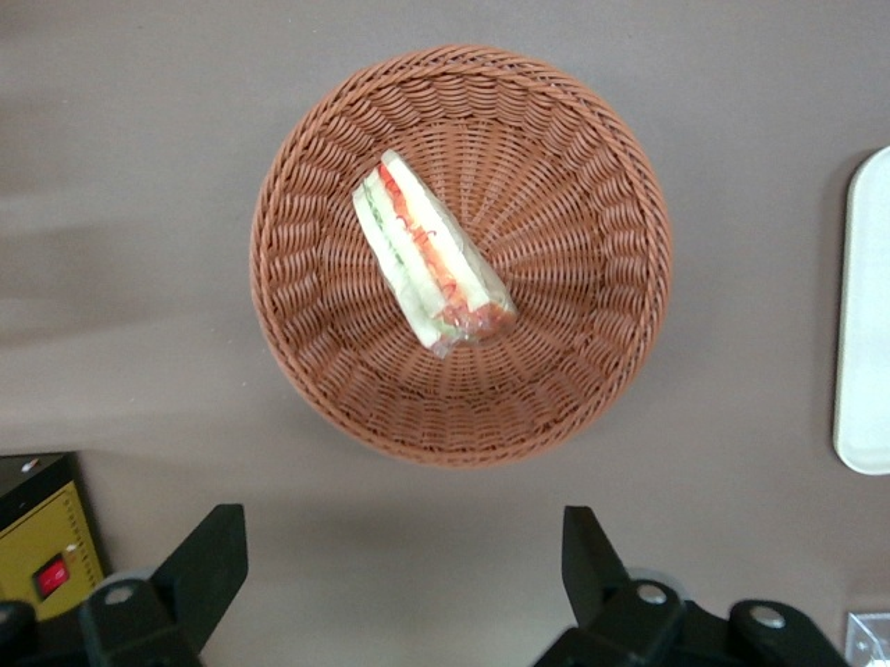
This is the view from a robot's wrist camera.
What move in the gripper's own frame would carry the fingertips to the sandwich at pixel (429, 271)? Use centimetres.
Right 0.1 centimetres, up 6.6 centimetres and forward 16.6 centimetres
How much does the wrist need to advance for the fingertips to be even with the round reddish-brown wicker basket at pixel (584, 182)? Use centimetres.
25.1 centimetres
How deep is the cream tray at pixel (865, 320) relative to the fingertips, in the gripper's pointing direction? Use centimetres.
26.6 centimetres
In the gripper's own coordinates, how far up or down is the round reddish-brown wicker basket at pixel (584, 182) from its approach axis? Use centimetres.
Up 12.7 centimetres
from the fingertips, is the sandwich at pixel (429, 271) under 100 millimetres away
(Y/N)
N
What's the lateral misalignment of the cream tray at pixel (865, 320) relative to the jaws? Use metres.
Right 0.344 metres
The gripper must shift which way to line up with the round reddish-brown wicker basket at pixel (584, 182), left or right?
Right
